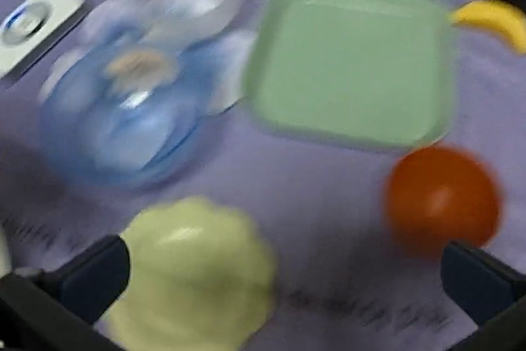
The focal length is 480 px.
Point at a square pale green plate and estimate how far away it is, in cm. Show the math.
Position in the image: (354, 64)
Edge pixels: (254, 47), (454, 79)
Apparent size = √((454 − 254)² + (79 − 47)²) = 203 px
Physical size ≈ 14.5 cm
Distance = focal length × physical size / apparent size = 480 × 14.5 / 203 = 34.3 cm
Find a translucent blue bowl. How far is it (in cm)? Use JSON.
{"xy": [122, 117], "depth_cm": 32.2}
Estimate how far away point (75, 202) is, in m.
0.28
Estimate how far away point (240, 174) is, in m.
0.29
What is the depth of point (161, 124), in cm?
31.7
